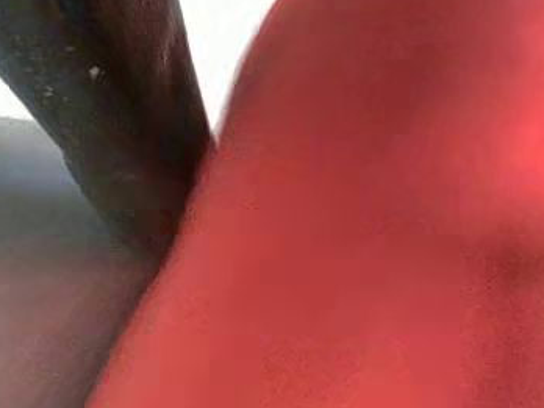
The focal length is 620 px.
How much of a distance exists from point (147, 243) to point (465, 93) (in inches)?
1.70

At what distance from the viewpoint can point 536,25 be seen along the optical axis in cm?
6.7

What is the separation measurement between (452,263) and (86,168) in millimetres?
40

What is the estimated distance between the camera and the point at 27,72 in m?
0.060

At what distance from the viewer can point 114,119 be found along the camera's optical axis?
6.4 centimetres

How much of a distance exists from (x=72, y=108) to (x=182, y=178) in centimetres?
1.6

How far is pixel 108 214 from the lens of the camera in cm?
7.8

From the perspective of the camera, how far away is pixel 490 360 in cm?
5.7

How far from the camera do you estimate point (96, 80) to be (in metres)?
0.060

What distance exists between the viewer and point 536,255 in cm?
6.2

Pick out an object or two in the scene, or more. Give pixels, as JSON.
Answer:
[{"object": "pillow", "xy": [452, 335]}]

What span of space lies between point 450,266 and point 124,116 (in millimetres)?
36

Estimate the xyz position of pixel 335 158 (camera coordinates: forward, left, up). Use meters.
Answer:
(0.064, -0.007, 0.005)

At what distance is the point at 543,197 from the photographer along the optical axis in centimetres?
6.3

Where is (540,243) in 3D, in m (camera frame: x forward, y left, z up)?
(0.062, -0.028, -0.004)
